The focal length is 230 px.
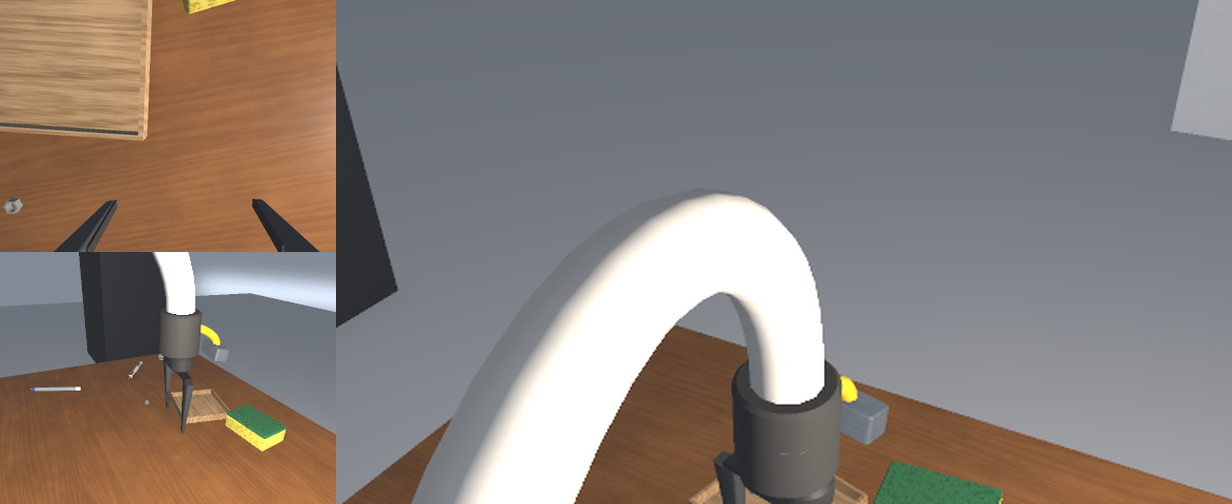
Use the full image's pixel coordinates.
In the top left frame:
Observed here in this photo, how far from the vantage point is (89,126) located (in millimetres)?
160

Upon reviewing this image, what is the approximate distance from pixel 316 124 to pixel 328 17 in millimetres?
69

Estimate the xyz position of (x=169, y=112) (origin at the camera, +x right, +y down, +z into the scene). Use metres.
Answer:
(0.001, -0.009, 0.156)

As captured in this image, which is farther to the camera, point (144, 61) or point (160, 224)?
point (160, 224)

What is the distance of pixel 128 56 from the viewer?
0.15 m

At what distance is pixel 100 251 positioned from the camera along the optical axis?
17.9 cm

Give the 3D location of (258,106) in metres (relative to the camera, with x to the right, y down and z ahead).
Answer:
(0.062, -0.014, 0.150)

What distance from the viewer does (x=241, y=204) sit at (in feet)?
0.53

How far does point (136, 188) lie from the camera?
0.17m

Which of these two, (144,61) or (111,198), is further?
(111,198)

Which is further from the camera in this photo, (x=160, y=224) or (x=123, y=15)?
(x=160, y=224)

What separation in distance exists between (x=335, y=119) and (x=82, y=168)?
7.11 inches

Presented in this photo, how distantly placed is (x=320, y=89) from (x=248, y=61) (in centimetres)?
5.1

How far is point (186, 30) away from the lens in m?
0.15

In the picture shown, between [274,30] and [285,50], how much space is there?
0.57 inches

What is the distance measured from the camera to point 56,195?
0.17 meters

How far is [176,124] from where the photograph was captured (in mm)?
157
